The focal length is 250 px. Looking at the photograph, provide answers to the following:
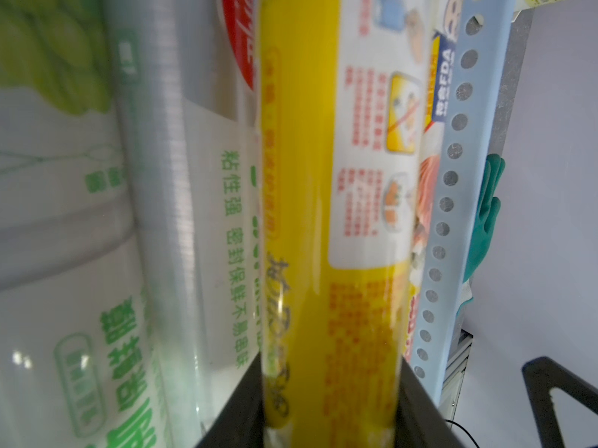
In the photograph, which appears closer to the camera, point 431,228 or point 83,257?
point 83,257

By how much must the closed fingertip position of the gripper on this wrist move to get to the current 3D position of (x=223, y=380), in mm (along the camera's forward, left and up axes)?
(9, 38, -10)

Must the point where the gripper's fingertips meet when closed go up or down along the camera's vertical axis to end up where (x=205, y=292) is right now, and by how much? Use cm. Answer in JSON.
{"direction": "up", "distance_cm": 2.6}

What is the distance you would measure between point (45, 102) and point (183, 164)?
3.1cm

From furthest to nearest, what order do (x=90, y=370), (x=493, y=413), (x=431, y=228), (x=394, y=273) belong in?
(x=493, y=413)
(x=431, y=228)
(x=90, y=370)
(x=394, y=273)

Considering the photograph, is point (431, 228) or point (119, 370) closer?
point (119, 370)

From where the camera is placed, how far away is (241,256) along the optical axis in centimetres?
9.8

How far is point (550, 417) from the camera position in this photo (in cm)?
11.5

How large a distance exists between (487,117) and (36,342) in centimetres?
19.3

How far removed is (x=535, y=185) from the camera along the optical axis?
398mm

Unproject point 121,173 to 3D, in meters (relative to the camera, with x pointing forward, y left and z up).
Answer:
(0.080, 0.053, 0.014)

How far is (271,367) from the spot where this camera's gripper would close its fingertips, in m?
0.040

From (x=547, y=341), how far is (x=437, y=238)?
50.0 centimetres

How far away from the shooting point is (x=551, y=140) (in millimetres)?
375

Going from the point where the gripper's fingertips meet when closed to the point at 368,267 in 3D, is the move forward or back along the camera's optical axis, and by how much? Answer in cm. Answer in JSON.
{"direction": "back", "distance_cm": 4.1}

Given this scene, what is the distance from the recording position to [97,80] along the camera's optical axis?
0.070m

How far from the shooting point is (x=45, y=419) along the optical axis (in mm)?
74

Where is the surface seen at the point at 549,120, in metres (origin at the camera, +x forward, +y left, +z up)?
(0.374, -0.410, 0.158)

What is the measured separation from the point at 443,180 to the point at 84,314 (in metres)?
0.162

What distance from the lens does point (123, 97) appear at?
7.5 cm

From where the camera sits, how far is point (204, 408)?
0.105 m

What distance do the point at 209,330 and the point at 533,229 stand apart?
1.789 ft

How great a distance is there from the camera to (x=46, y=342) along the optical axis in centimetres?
7.2

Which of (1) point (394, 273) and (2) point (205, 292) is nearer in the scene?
(1) point (394, 273)

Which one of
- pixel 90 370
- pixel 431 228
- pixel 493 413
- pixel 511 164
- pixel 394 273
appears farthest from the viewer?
pixel 493 413

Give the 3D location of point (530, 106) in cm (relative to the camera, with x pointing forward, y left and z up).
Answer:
(38.9, -39.2, 18.7)

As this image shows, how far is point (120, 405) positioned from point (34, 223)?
5.9 cm
